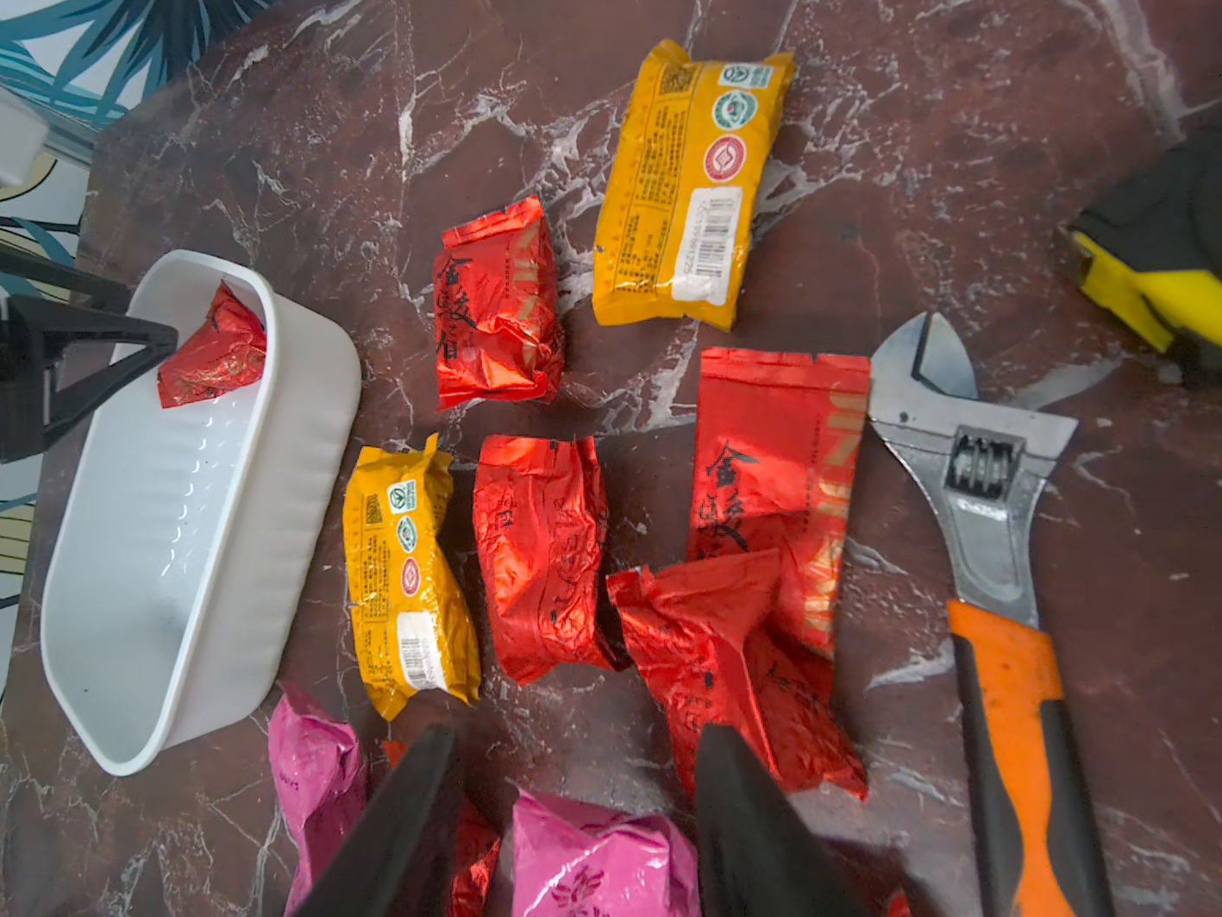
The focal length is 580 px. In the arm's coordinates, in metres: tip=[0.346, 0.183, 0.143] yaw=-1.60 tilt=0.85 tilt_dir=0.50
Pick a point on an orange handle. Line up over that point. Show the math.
Orange handle: pixel (1016, 724)
Spot straight below the gripper: (730, 676)
Offset right in the picture ≈ 0.069 m
Offset up in the picture ≈ -0.009 m
Picture right, in the arm's axes = (cos(yaw), sin(yaw)) = (cos(-1.60), sin(-1.60)) = (-0.029, -1.000)
Picture up, in the arm's axes = (-sin(yaw), cos(yaw)) = (1.000, -0.029)
Move = offset right * picture right + offset up * picture up = 0.069 * (-0.029, -1.000) + (-0.009) * (1.000, -0.029) = (-0.011, -0.069) m
Goal = tip + move = (0.346, 0.183) + (-0.011, -0.069) = (0.335, 0.114) m
Distance to move = sqrt((-0.011)^2 + (-0.069)^2) = 0.070 m
Lined up before the move (within 0.02 m)? 0.070 >= 0.02, so no
